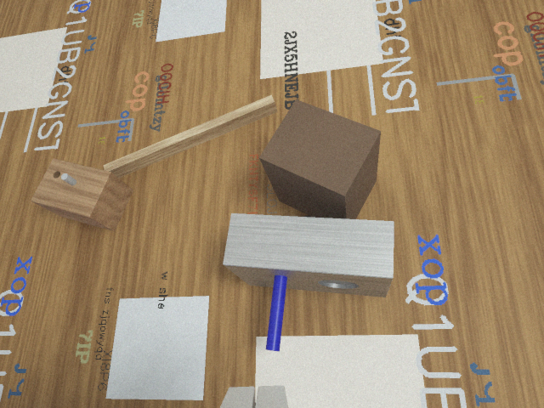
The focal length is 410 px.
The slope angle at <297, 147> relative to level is 0°.
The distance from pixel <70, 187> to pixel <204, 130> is 13.5 cm.
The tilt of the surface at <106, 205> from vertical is 0°.
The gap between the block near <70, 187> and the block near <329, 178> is 15.1 cm.
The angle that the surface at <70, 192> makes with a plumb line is 90°.
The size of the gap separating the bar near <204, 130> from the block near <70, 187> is 0.5 cm.
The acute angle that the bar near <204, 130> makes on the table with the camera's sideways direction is 19°.
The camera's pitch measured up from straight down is 25°.
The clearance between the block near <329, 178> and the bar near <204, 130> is 5.8 cm.
